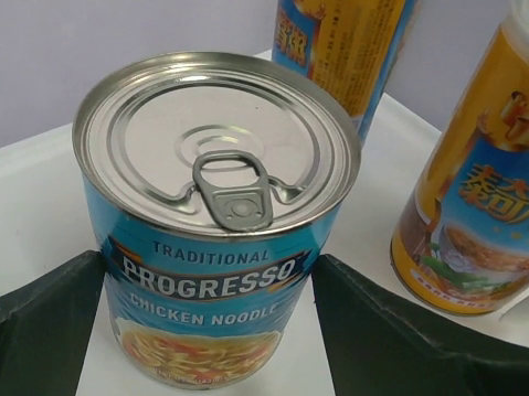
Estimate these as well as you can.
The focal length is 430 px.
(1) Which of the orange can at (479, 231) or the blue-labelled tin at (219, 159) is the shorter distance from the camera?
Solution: Pretty sure it's the blue-labelled tin.
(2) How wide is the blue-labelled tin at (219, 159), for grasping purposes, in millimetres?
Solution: Roughly 76 mm.
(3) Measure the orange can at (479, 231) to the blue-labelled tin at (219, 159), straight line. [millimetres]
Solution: Best guess: 114 mm.
